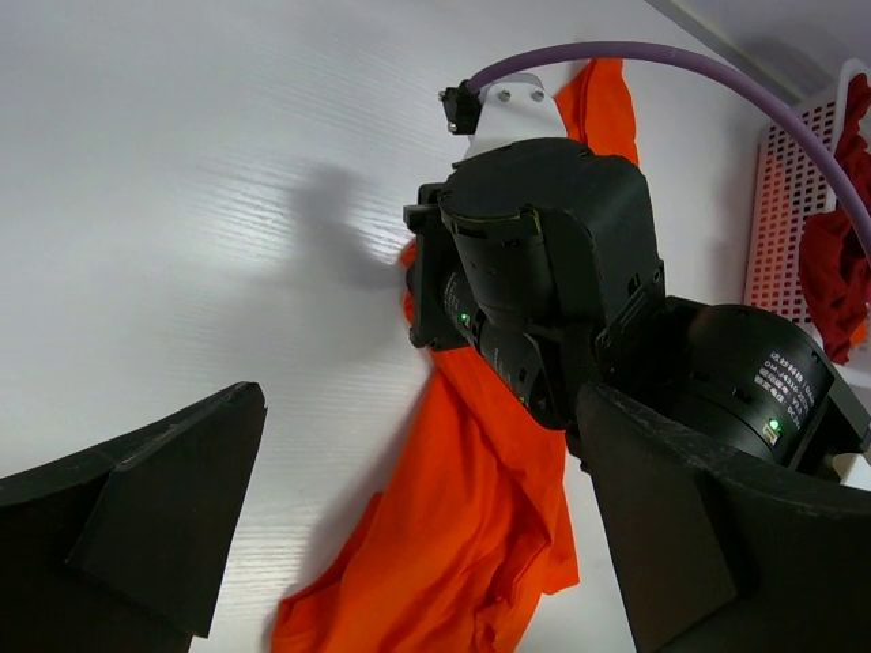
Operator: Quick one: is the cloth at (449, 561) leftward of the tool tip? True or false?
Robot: false
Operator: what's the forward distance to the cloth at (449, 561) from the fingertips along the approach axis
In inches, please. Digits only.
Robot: 1.5
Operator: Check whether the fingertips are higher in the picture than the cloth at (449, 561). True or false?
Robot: true
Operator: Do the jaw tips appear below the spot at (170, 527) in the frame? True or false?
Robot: false
